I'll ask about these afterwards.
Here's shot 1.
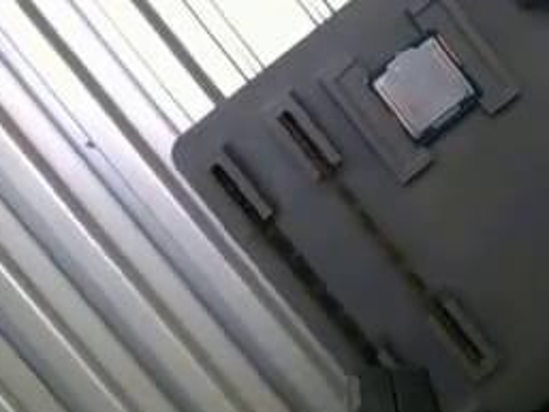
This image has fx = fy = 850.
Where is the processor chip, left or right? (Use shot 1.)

Right

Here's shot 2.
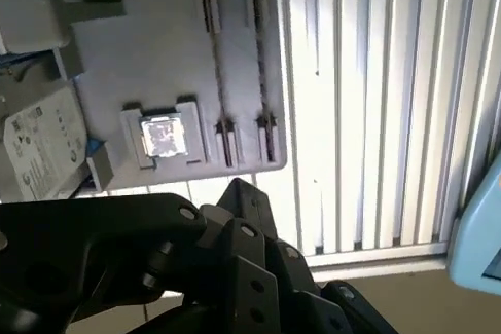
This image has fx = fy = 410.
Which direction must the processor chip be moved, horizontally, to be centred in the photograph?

Right

